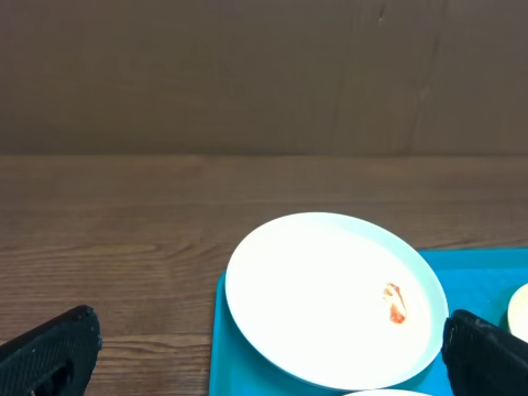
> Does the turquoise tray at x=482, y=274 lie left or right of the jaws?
Right.
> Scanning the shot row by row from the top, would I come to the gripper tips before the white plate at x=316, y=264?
No.
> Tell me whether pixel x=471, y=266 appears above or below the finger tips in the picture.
Above.
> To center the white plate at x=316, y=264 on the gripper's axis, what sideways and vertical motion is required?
Right by 4.3 cm; down by 13.8 cm.
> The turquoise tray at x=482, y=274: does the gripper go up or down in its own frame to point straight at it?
Down.
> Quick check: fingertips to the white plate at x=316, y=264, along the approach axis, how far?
21.3 cm.
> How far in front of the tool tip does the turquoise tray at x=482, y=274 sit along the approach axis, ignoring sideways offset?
22.1 cm.
